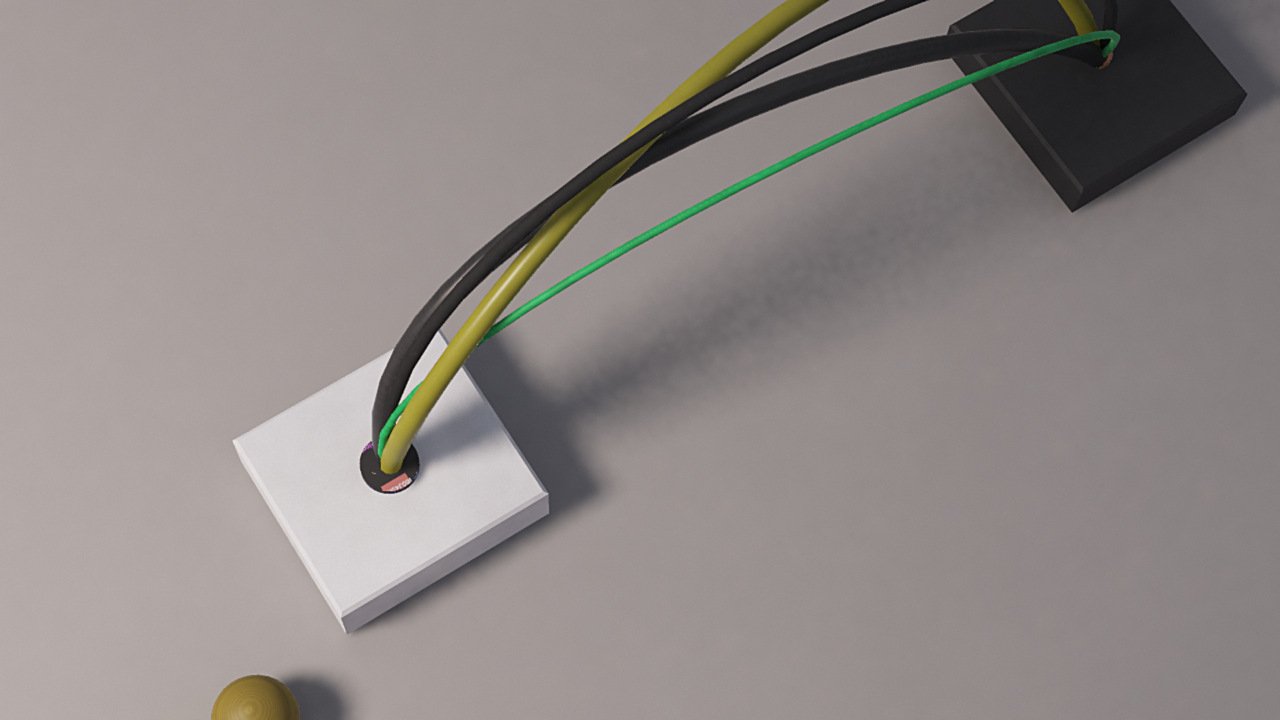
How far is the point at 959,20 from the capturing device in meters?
1.209

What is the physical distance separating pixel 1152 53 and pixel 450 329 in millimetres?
416

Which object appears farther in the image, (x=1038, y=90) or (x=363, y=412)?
(x=1038, y=90)

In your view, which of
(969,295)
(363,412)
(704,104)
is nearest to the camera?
(704,104)

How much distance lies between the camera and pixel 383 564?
42.24 inches

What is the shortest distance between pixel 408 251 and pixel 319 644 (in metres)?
0.220

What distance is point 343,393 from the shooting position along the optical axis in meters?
1.105

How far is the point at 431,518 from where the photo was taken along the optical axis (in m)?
1.082

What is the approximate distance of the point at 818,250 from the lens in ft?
3.884

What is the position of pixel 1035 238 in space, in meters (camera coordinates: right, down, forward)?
(0.216, -0.066, 1.191)

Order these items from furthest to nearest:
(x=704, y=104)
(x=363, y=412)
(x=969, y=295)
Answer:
(x=969, y=295) → (x=363, y=412) → (x=704, y=104)

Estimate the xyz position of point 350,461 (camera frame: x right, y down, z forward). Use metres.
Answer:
(-0.145, 0.051, 1.092)

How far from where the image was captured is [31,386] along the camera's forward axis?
1139mm

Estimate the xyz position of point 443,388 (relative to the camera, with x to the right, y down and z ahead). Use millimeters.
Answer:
(-91, 13, 1007)

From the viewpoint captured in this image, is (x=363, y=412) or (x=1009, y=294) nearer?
(x=363, y=412)

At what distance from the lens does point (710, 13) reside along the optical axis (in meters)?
1.235

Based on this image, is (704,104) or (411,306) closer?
(704,104)

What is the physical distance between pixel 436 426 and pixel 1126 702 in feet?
1.230

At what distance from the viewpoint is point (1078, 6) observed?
45.55 inches

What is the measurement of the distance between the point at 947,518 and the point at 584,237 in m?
0.247

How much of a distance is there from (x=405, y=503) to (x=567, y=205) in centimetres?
19.9

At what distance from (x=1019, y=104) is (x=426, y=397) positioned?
15.26 inches

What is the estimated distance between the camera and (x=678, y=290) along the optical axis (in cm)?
117.2
